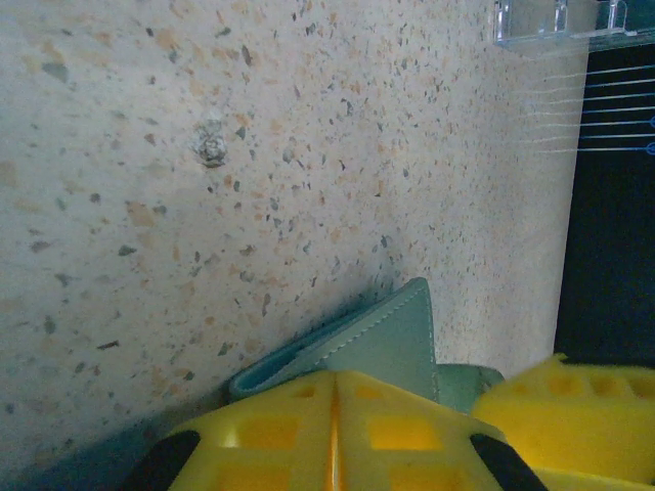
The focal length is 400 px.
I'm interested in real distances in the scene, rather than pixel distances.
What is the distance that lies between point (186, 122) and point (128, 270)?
0.089 ft

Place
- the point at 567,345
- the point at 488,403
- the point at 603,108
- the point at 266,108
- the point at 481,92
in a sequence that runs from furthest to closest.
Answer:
the point at 567,345 → the point at 603,108 → the point at 481,92 → the point at 488,403 → the point at 266,108

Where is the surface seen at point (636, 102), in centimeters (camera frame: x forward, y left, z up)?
(56.2, -44.0, 20.3)

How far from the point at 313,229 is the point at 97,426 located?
0.060m

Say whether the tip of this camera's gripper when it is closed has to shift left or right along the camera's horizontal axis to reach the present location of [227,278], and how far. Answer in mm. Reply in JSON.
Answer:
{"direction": "left", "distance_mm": 21}

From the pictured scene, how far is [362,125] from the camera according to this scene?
0.372 ft

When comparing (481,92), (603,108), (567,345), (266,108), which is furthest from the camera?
(567,345)

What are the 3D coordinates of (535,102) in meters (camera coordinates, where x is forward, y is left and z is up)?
(0.301, -0.159, 0.108)

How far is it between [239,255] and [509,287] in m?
0.270

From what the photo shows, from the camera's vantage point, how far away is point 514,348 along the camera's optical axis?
1.147 feet

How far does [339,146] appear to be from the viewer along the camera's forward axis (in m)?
0.106

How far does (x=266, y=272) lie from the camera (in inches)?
3.51

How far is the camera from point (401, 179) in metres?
0.137

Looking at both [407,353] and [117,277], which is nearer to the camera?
[117,277]

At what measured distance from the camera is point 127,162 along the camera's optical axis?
62mm

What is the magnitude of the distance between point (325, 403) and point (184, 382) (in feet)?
0.088

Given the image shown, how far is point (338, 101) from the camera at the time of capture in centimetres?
10.3

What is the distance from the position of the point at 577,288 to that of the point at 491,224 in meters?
0.496

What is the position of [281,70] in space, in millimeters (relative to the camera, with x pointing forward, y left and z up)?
(86, 10, 38)

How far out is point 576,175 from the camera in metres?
0.612

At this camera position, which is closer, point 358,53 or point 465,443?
point 465,443

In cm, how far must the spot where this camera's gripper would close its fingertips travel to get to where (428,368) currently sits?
5.3

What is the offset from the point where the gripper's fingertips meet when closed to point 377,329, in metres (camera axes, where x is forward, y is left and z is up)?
(0.015, -0.012, 0.011)

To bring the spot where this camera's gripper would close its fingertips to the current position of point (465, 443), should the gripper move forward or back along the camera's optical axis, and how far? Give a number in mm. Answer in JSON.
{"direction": "back", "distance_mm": 33}

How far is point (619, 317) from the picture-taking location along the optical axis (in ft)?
1.962

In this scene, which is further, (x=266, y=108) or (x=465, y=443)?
(x=266, y=108)

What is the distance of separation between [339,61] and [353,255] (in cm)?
5.3
